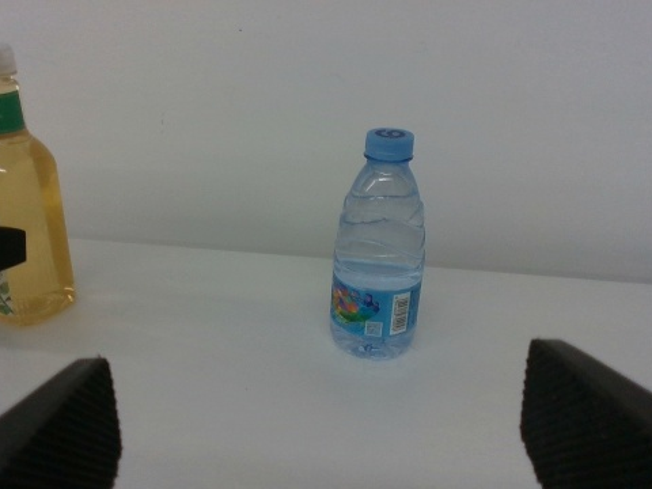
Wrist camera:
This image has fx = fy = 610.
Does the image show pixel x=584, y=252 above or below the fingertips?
above

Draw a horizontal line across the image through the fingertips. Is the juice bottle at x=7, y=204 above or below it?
above

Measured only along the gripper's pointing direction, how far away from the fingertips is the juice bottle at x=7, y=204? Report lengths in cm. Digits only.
32.3

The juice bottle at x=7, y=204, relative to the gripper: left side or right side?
left

